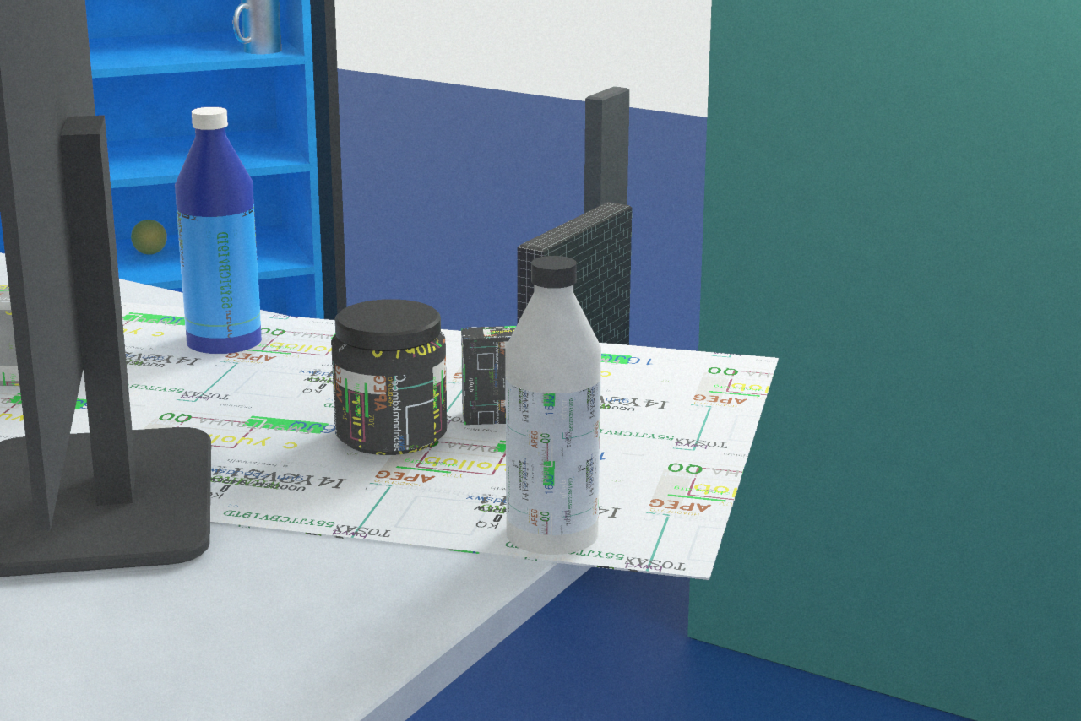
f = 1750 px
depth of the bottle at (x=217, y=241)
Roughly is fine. 153 centimetres.
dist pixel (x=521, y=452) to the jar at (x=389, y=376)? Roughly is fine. 18 centimetres.
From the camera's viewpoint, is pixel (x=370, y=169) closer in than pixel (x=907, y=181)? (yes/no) No.
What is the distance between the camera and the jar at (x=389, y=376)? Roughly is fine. 133 centimetres.
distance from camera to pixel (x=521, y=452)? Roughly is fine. 118 centimetres.
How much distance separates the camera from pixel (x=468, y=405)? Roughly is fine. 141 centimetres.
